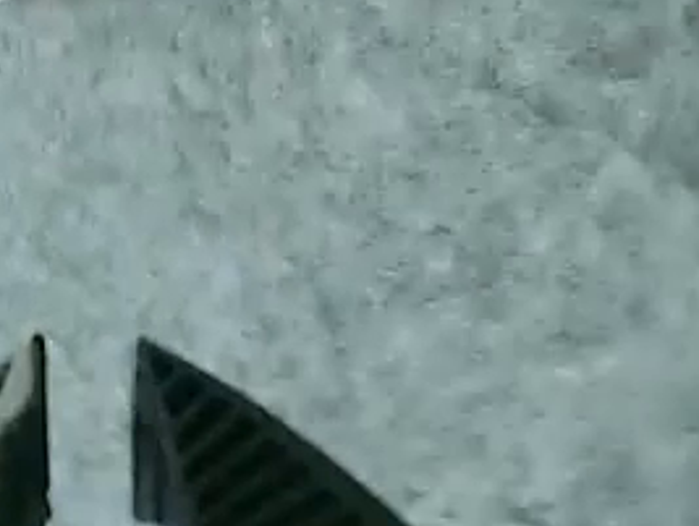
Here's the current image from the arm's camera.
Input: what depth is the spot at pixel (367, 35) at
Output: It's 204 millimetres away.
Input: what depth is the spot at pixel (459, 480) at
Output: It's 226 millimetres away.
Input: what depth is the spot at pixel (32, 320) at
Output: It's 220 millimetres away.
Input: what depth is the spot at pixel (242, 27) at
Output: It's 205 millimetres away.
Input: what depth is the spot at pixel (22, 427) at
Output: It's 120 millimetres away.
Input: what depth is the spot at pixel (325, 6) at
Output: It's 203 millimetres away.
